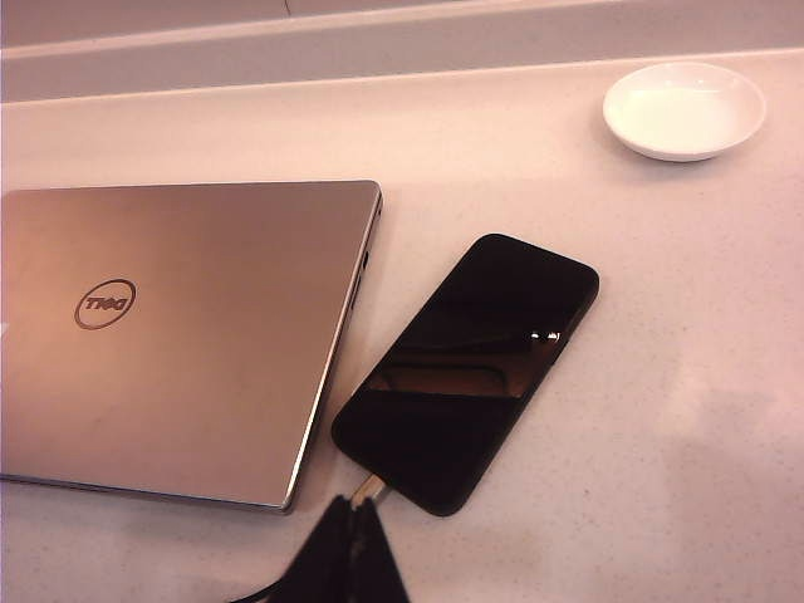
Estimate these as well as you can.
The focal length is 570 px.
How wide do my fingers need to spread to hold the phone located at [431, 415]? roughly 0.081 m
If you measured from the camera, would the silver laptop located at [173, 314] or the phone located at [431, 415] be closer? the phone
